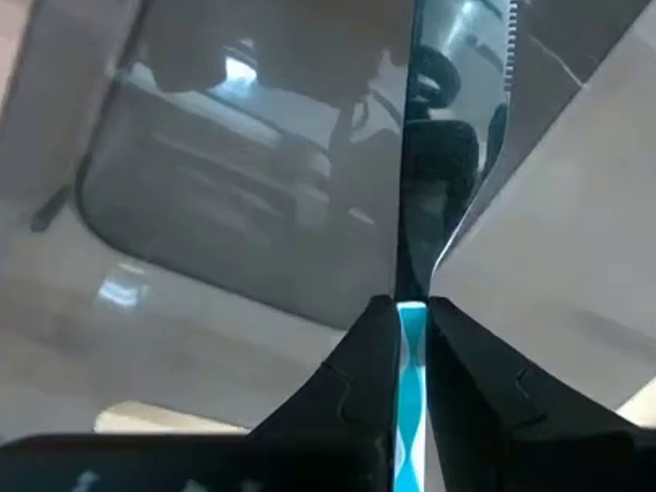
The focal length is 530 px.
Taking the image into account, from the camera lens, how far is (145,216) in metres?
0.179

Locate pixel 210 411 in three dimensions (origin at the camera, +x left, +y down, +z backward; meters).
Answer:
(0.050, 0.071, -0.235)

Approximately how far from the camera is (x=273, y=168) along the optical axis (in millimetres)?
172

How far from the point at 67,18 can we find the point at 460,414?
14.0 cm

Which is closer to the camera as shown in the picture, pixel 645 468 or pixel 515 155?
pixel 645 468

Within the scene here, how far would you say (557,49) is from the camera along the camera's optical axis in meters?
0.155

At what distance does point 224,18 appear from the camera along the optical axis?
0.479ft

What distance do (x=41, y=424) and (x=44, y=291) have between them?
0.072 metres

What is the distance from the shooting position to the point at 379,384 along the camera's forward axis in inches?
2.78

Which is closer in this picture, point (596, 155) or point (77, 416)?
point (596, 155)

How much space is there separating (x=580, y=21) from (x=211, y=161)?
11.9cm

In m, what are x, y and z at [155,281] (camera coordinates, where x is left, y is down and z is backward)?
(0.061, 0.013, -0.195)

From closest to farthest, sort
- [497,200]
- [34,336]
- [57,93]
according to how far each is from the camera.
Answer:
[57,93], [497,200], [34,336]

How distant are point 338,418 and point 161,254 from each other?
140mm

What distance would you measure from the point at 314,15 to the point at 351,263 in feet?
0.283

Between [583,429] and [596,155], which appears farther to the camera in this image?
[596,155]

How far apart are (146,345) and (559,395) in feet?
0.579

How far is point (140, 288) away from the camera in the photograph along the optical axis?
0.196 metres

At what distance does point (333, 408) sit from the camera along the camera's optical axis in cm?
6.5

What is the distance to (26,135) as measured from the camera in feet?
0.533

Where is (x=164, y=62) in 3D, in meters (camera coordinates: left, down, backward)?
(0.045, -0.051, -0.152)

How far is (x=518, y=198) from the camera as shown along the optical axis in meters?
0.183

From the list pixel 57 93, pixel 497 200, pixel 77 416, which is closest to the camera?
pixel 57 93
